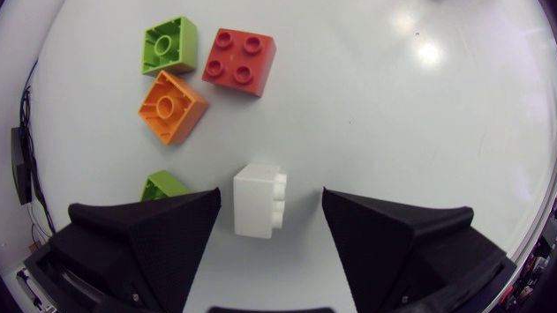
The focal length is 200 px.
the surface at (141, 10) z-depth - 10.6 centimeters.
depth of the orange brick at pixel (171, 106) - 10.4 centimeters.
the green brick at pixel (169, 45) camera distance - 9.1 centimeters.
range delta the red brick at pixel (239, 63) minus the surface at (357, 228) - 2.0 centimeters.
